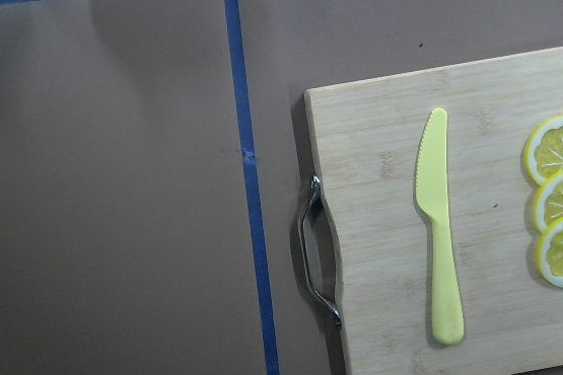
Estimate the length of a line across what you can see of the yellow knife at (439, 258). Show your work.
True size ≈ 16.9 cm
Edge pixels: (428, 117), (446, 344)
Size in the image = √((446 − 428)² + (344 − 117)²) = 228 px
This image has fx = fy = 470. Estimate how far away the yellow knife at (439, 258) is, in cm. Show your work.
Depth = focal length × true size ÷ size in the image = 470 × 16.9 ÷ 228 = 34.8 cm
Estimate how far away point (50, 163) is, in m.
0.344
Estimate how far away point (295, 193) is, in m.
0.354
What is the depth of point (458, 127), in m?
0.342
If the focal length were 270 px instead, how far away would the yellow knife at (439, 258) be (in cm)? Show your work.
Depth = focal length × true size ÷ size in the image = 270 × 16.9 ÷ 228 = 20.0 cm
